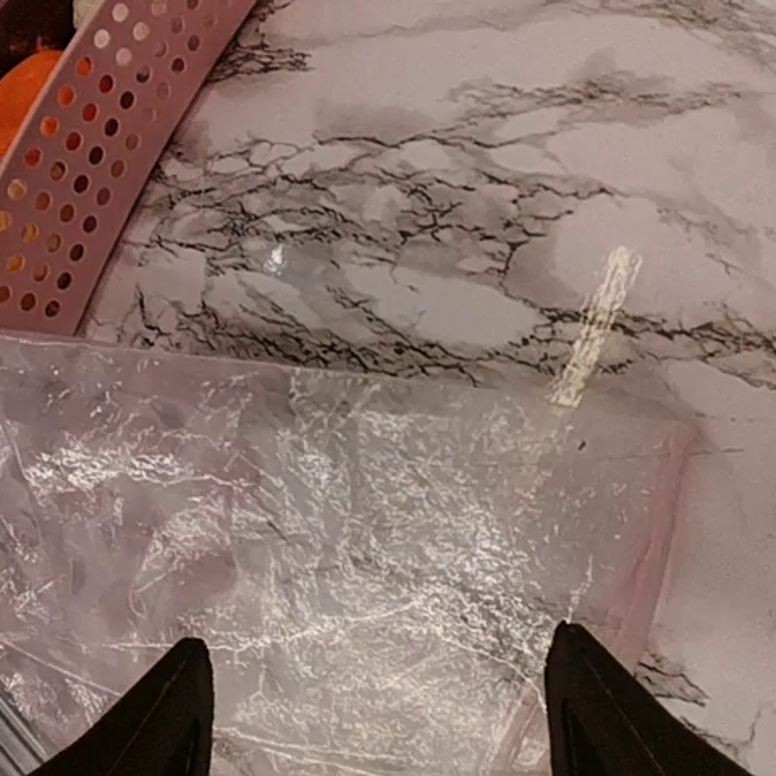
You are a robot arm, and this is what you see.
<question>Someone directly in front of the camera, looking back at it, wants to face the basket seen at (131,71). Should they turn left or right?</question>
<answer>right</answer>
<question>If I poke the basket seen at (131,71) on its left side, will it slide toward the centre of the photo?</question>
<answer>yes</answer>
